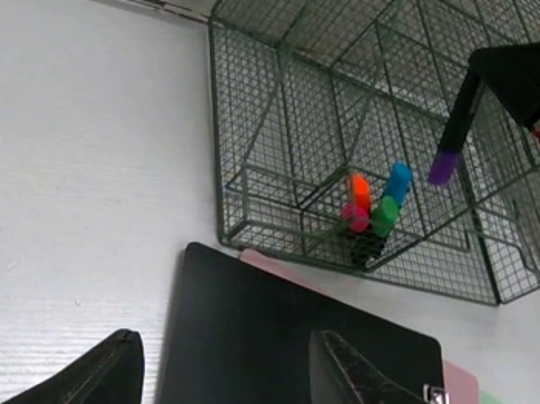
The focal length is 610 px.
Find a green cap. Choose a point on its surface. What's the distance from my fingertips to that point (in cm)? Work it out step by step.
Where the fingertips would meet: at (224, 341), depth ≈ 14.9 cm
Green cap: at (386, 213), depth ≈ 55.3 cm
Ahead = object depth - fingertip depth = 55.3 - 14.9 = 40.4 cm
Right of the fingertips ≈ 13.2 cm
Down from the fingertips ≈ -7.3 cm
Distance = √(ahead² + right² + down²) = √(40.4² + 13.2² + (-7.3)²) = 43.1 cm
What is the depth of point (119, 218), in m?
0.51
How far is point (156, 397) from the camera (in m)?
0.46
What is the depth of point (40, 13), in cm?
56.9
